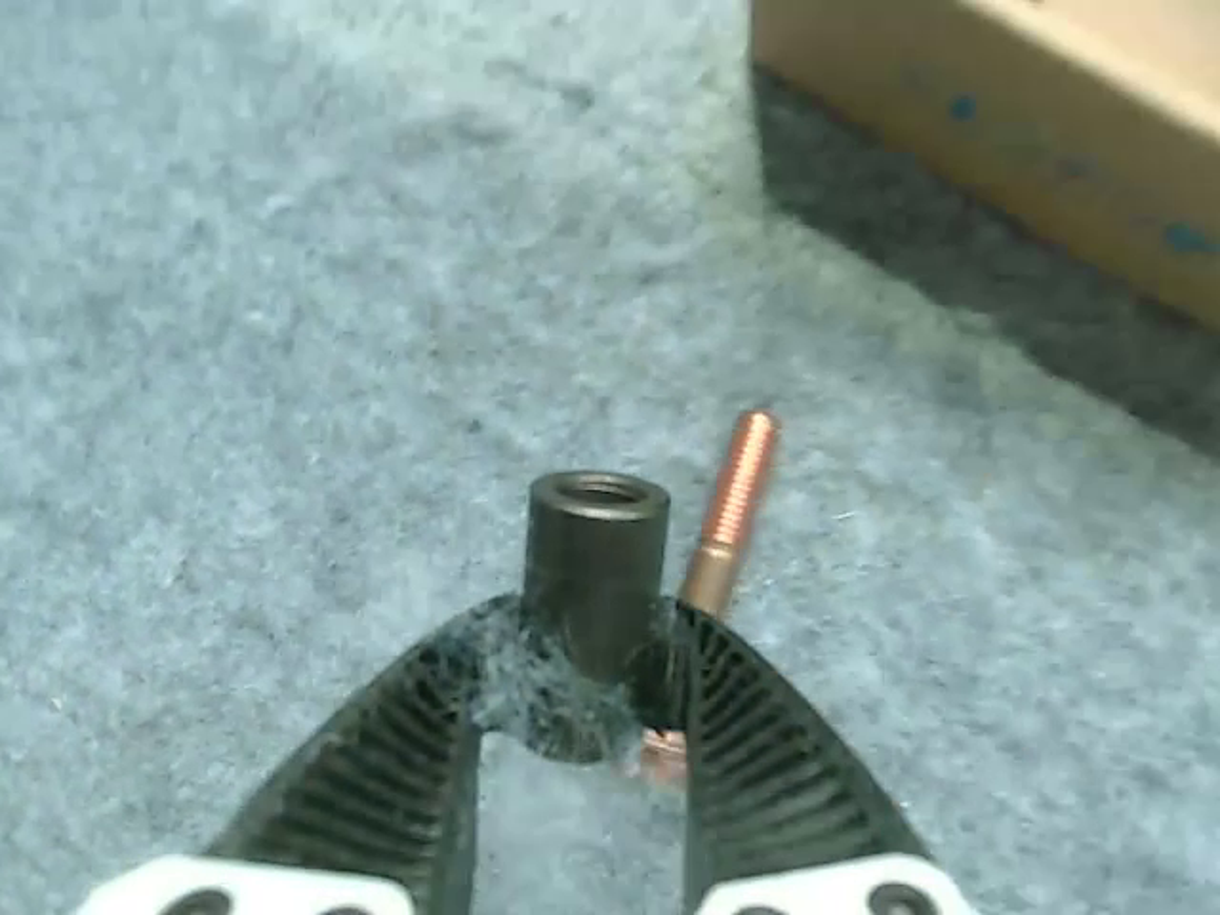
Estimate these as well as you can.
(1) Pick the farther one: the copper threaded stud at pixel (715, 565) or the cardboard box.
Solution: copper threaded stud
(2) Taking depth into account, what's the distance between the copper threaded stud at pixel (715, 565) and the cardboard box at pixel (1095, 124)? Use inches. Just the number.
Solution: 3.9
